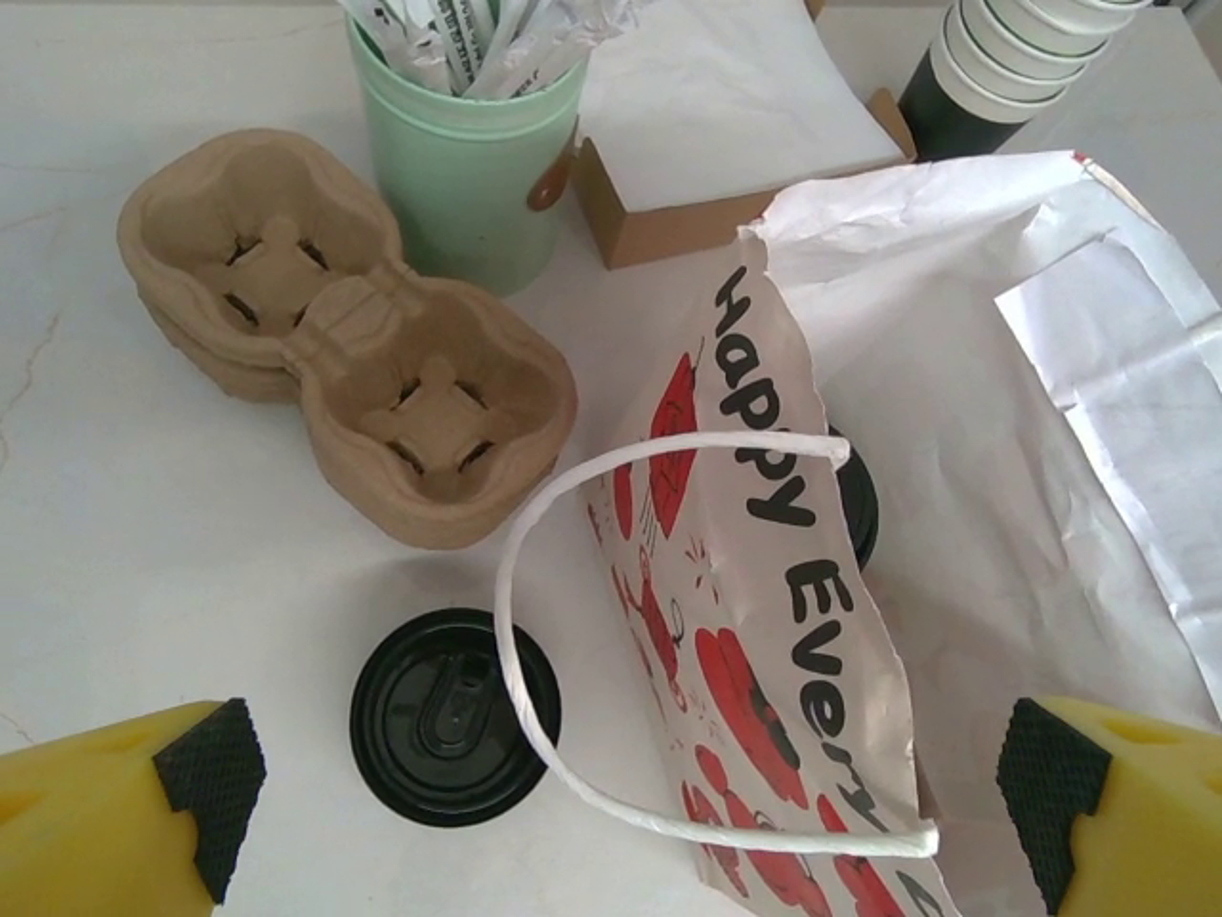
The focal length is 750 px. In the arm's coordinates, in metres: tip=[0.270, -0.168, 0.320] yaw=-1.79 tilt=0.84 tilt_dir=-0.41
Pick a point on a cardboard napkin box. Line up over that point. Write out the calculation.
Cardboard napkin box: pixel (736, 144)
Going straight down, the gripper lands at: (502, 749)
Offset right in the image ≈ 0.126 m
Offset up in the image ≈ 0.352 m
Image right, in the arm's axes = (cos(yaw), sin(yaw)) = (cos(-1.79), sin(-1.79)) = (-0.217, -0.976)
Image up, in the arm's axes = (-sin(yaw), cos(yaw)) = (0.976, -0.217)
Move = offset right · image right + offset up · image up = 0.126 · (-0.217, -0.976) + 0.352 · (0.976, -0.217) = (0.316, -0.199) m
New position = tip + move = (0.270, -0.168) + (0.316, -0.199) = (0.586, -0.367) m
Distance to move = √(0.316² + (-0.199)²) = 0.373 m
Already lined up (within 0.02 m)? 0.373 ≥ 0.02, so no
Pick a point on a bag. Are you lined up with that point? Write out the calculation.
Bag: pixel (791, 612)
Going straight down, the gripper lands at: (502, 749)
Offset right in the image ≈ 0.055 m
Offset up in the image ≈ 0.030 m
Image right, in the arm's axes = (cos(yaw), sin(yaw)) = (cos(-1.79), sin(-1.79)) = (-0.217, -0.976)
Image up, in the arm's axes = (-sin(yaw), cos(yaw)) = (0.976, -0.217)
Move = offset right · image right + offset up · image up = 0.055 · (-0.217, -0.976) + 0.030 · (0.976, -0.217) = (0.017, -0.060) m
New position = tip + move = (0.270, -0.168) + (0.017, -0.060) = (0.287, -0.228) m
Distance to move = √(0.017² + (-0.060)²) = 0.062 m
Lined up (within 0.02 m)? 0.062 ≥ 0.02, so no
